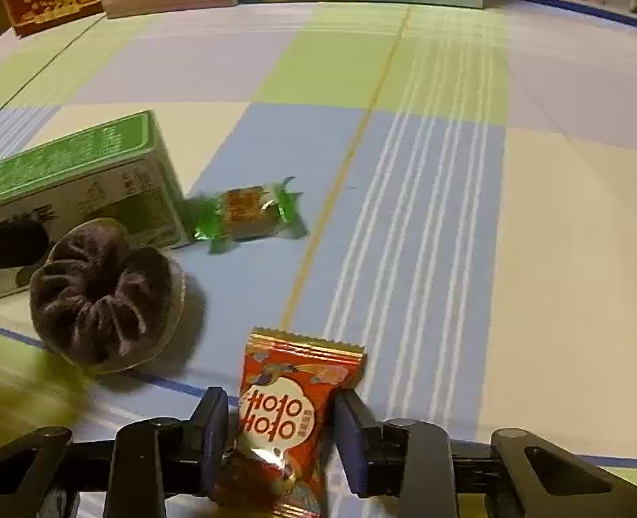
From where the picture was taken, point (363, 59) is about 31 cm away.
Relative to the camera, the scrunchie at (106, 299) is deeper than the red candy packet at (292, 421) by 3 cm.
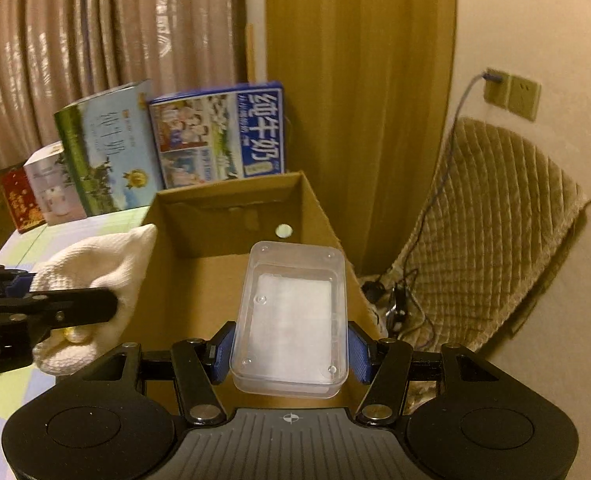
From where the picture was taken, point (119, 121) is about 48 cm away.
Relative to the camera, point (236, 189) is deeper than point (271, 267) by 25 cm.
